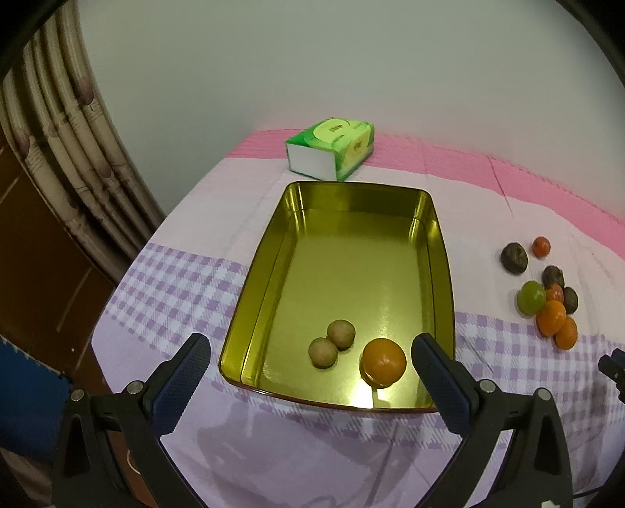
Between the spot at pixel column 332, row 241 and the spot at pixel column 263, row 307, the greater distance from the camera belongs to the spot at pixel column 332, row 241.
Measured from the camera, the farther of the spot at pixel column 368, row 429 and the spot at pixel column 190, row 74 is the spot at pixel column 190, row 74.
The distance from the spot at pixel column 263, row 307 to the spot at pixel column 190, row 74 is 64 cm.
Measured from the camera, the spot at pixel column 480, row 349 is 18 cm away.
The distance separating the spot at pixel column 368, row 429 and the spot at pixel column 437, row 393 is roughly 12 cm.
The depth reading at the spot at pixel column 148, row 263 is 30 cm.
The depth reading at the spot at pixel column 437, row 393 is 8 cm.
